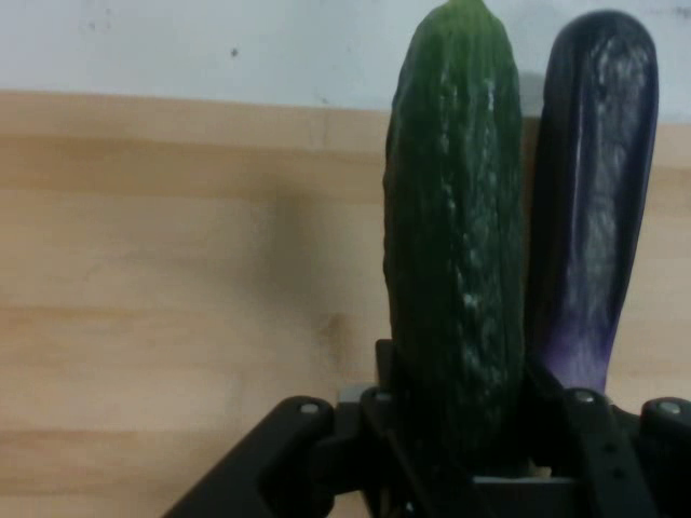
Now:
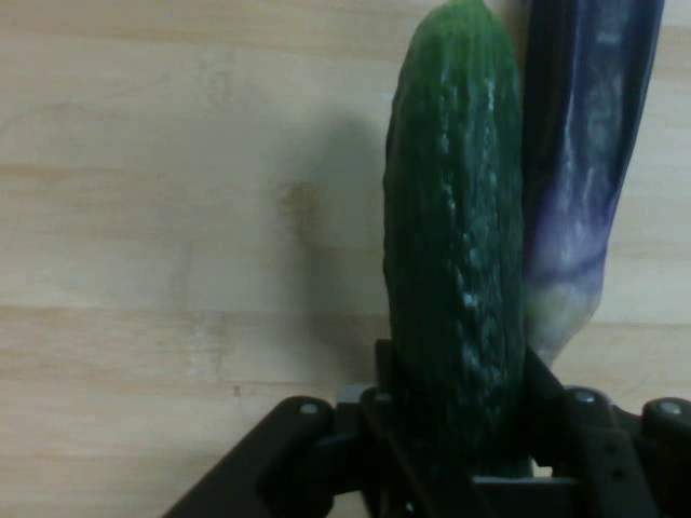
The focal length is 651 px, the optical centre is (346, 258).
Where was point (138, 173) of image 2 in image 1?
[199, 311]
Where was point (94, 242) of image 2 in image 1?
[162, 372]
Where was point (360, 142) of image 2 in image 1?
hidden
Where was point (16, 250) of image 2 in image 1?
[97, 382]
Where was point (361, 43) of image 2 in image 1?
hidden
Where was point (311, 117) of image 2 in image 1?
[345, 257]
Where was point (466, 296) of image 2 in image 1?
moved
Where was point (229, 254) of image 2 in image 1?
[276, 379]
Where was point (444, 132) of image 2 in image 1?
moved
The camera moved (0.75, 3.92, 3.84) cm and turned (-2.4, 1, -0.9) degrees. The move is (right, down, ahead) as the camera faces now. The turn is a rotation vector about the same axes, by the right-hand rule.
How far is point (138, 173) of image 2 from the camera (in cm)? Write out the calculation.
Match in image 1: (199, 311)
Lens distortion: small
Without the rotation = (199, 311) rotated by (2.4, -1, 0.9) degrees = (187, 281)
Shift in y = 281 - 173 = 108 px
Pixels from centre = 281 - 258 = 23 px
Depth = (focal length * move down - pixels from centre * move ahead) / shift = (651 * 3.92 - 23 * 3.84) / 108 = (2551.92 - 88.32) / 108 = 2463.6 / 108 = 22.8 cm
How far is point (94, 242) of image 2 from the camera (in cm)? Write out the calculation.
Match in image 1: (162, 372)
Lens distortion: small
Without the rotation = (162, 372) rotated by (2.4, -1, 0.9) degrees = (149, 342)
Shift in y = 342 - 242 = 100 px
Pixels from centre = 342 - 258 = 84 px
Depth = (focal length * move down - pixels from centre * move ahead) / shift = (651 * 3.92 - 84 * 3.84) / 100 = (2551.92 - 322.56) / 100 = 2229.36 / 100 = 22.3 cm
